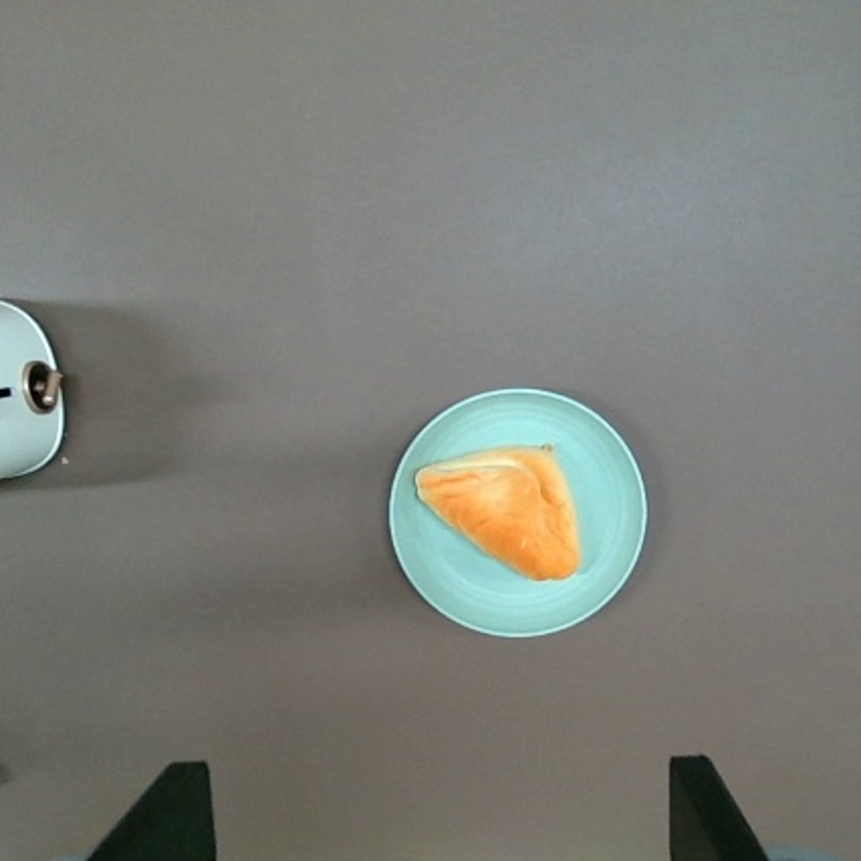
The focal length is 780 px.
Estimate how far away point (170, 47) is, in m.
0.56
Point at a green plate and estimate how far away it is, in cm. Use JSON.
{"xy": [484, 595], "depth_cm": 63.1}
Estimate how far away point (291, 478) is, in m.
0.63
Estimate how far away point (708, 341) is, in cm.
59.9
